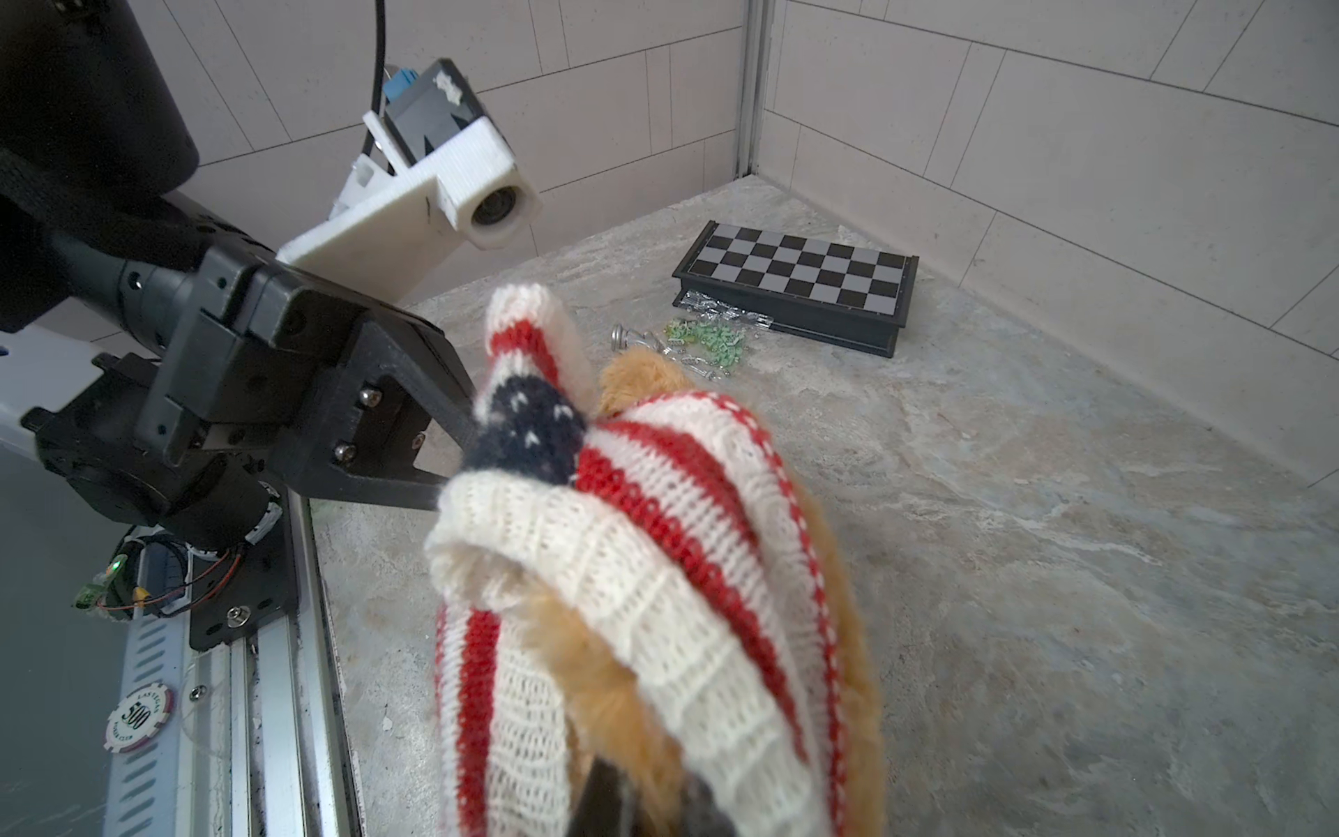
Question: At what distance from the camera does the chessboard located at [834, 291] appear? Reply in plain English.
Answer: Relative to the camera, the chessboard located at [834, 291] sits at a depth of 49.8 centimetres.

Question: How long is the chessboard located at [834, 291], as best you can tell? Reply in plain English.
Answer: The overall length of the chessboard located at [834, 291] works out to 24.8 centimetres.

